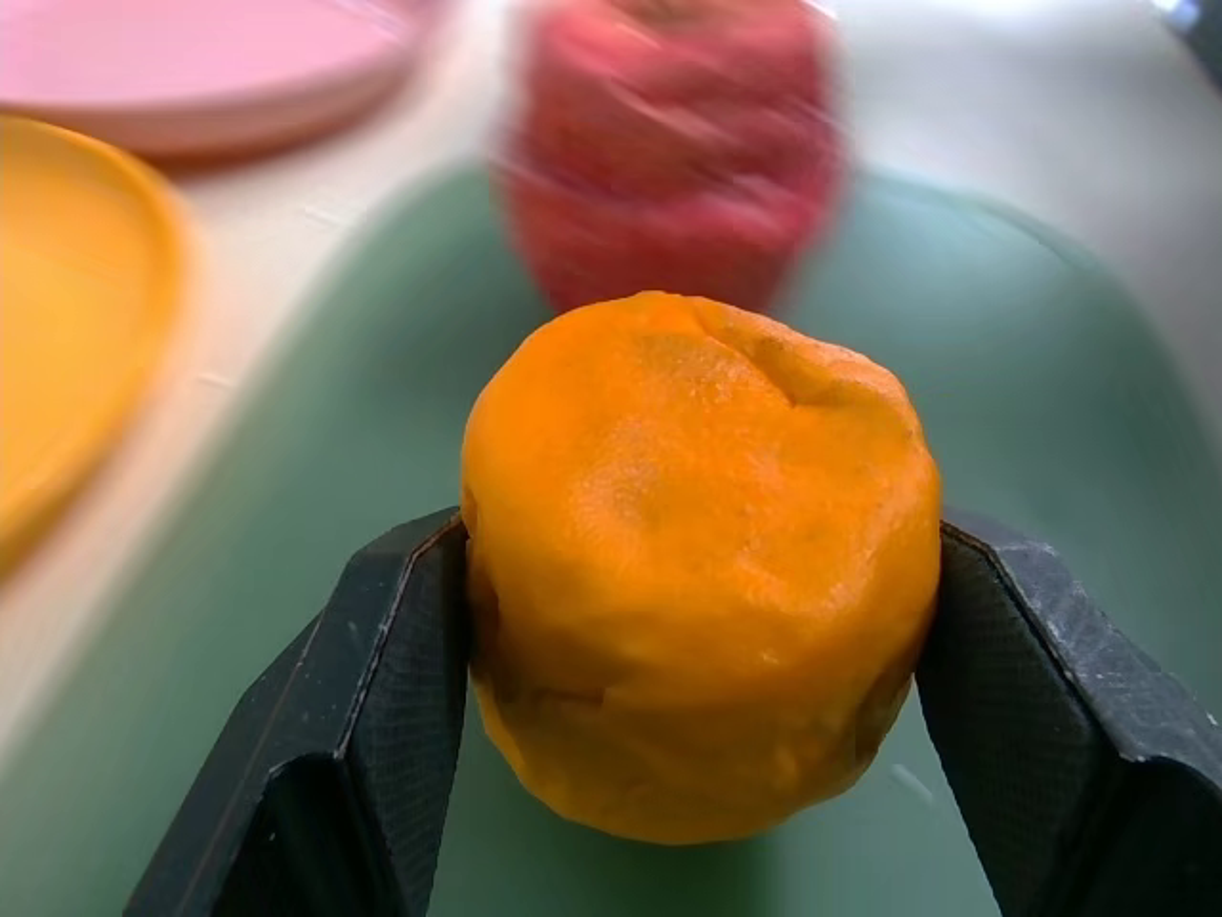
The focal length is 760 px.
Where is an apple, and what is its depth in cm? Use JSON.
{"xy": [669, 161], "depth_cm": 13.0}
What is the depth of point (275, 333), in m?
0.181
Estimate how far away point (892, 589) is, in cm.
7.4
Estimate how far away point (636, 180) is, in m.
0.133
